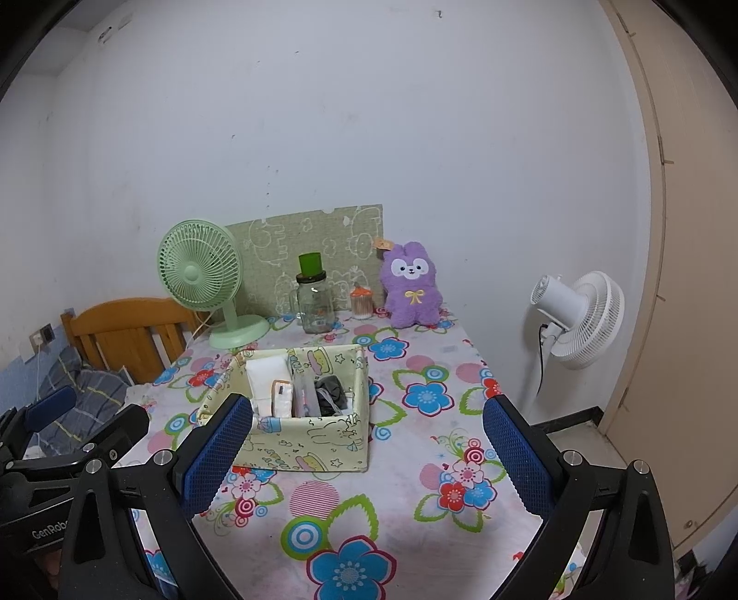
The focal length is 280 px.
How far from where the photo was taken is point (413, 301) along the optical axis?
63.7cm

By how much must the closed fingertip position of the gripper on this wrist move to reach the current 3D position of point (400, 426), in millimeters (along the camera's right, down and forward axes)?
(46, 117, 244)

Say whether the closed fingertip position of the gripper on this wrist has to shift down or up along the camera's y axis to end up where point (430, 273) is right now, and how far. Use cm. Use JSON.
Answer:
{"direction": "up", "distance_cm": 14.0}

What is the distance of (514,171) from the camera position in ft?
2.10

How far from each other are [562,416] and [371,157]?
4.261 feet

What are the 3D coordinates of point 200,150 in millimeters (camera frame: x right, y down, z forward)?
(-471, -470, 604)

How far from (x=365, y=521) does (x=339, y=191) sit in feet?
2.27

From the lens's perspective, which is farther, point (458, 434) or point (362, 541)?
point (458, 434)

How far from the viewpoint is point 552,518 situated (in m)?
0.04

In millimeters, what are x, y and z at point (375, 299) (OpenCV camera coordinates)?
(23, -45, 791)

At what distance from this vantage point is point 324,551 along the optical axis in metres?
0.21

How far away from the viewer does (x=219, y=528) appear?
22.4 centimetres

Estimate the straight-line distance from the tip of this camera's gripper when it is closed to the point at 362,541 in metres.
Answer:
0.21

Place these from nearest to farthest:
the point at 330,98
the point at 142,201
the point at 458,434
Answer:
1. the point at 458,434
2. the point at 330,98
3. the point at 142,201

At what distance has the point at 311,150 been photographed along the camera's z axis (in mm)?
629

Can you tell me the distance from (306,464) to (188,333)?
29.68 inches

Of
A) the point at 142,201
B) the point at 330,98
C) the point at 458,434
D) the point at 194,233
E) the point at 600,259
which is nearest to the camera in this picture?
the point at 458,434

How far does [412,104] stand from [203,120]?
1.913 feet

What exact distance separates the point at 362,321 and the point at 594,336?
0.59 meters

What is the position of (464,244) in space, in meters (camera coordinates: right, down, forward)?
(0.266, -0.195, 0.727)

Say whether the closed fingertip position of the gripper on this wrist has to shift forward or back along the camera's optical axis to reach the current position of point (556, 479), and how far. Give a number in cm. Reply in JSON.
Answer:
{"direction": "back", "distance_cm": 7.4}

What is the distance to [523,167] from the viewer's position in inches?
25.00

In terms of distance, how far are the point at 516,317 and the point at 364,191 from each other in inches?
23.27

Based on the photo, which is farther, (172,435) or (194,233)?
(194,233)

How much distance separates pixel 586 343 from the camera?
0.54m

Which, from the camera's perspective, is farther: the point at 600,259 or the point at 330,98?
the point at 600,259

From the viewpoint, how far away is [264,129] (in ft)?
1.96
